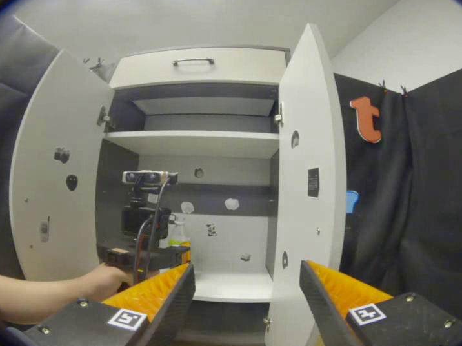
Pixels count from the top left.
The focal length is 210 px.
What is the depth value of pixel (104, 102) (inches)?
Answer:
17.6 inches
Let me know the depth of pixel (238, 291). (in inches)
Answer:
18.8 inches
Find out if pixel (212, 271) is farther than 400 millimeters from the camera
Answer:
Yes
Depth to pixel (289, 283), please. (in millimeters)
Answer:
310 millimeters
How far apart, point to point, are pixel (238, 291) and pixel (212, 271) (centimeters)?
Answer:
16.3 centimeters
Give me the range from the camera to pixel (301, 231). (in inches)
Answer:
11.3 inches
